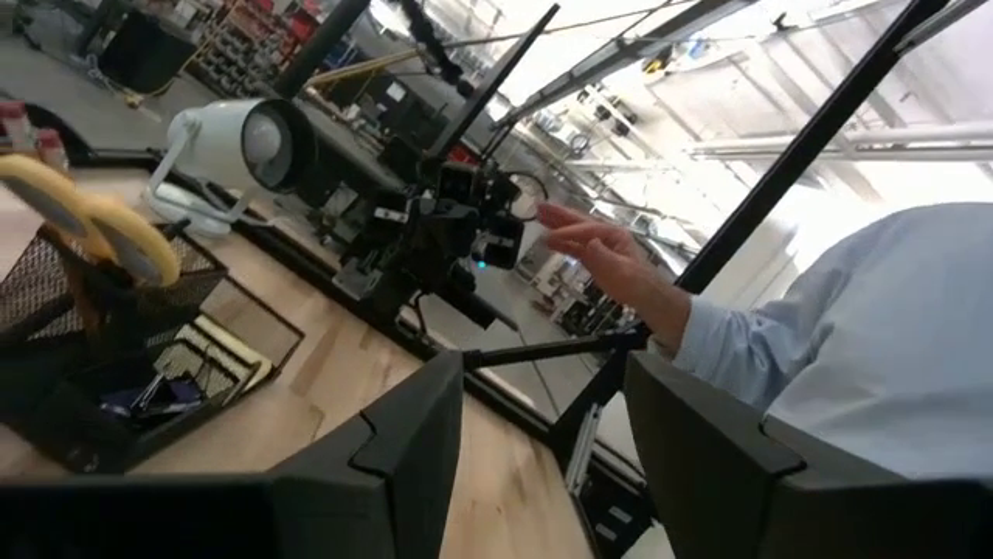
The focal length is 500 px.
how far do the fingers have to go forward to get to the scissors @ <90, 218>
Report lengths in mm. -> 118 mm
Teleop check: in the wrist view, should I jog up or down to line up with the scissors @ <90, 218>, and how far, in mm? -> up by 8 mm
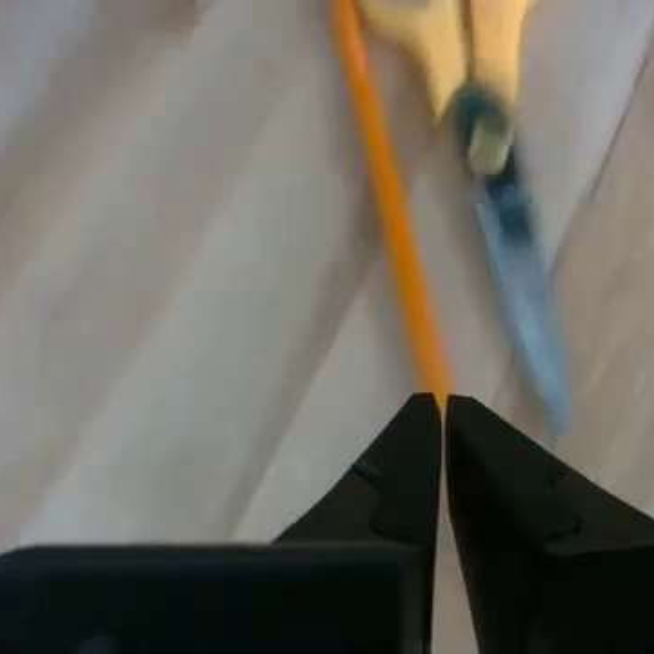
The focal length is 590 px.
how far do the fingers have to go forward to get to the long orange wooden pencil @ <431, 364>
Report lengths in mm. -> 33 mm
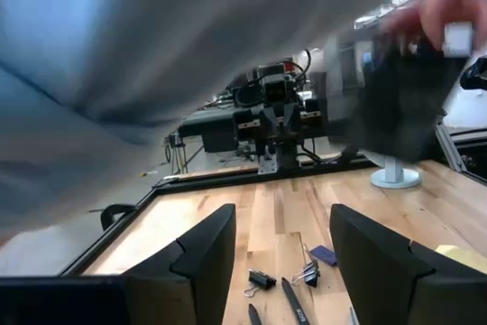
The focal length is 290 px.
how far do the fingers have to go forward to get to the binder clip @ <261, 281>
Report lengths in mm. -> 213 mm
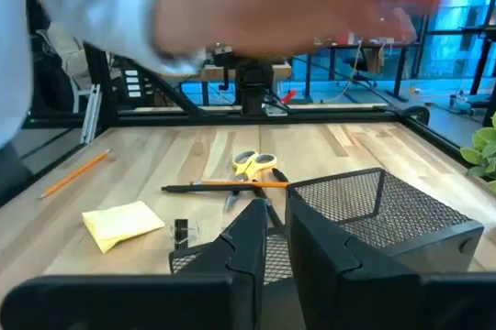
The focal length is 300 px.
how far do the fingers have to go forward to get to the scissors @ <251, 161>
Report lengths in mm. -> 369 mm
